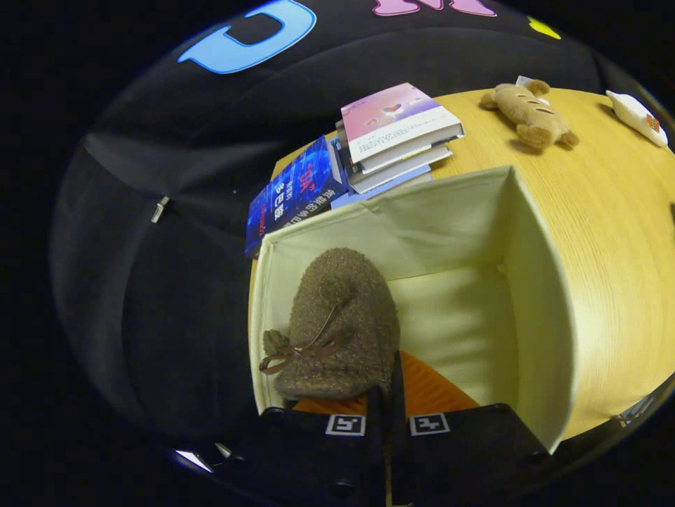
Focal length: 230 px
| closer: the surface at 238,150 or the cream fabric storage box near 544,282 | the cream fabric storage box near 544,282 |
| closer: the blue book near 293,193 or the surface at 515,317 | the surface at 515,317 |
| closer: the surface at 491,315 or the surface at 465,272 | the surface at 491,315 |
| range the blue book near 293,193 to the tan plush toy near 532,113 | 45.3 centimeters |
